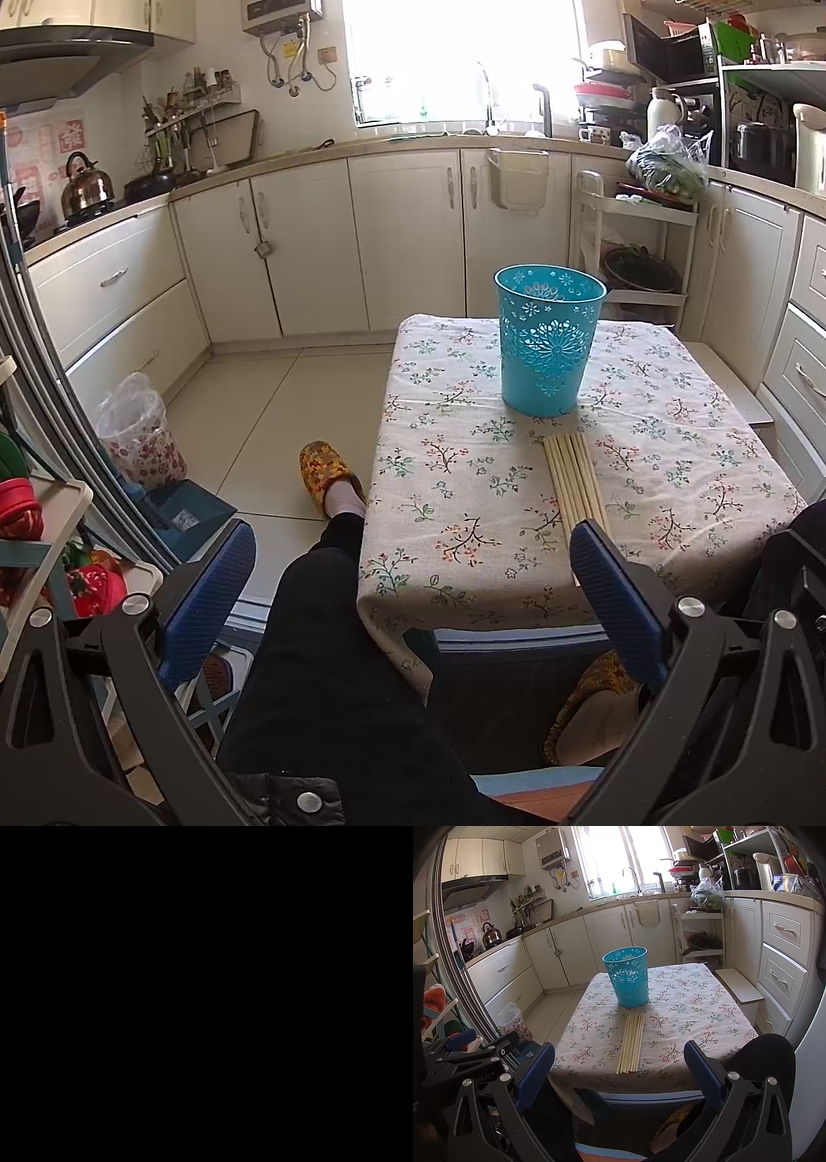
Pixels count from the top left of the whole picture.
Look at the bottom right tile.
The real width of the upright blue perforated holder at pixel [627, 977] is roughly 11 cm.
The length of the upright blue perforated holder at pixel [627, 977] is about 20 cm.
Comparing the white stool at pixel [739, 987] with the floral tablecloth at pixel [684, 1007], the object at greater depth is the white stool.
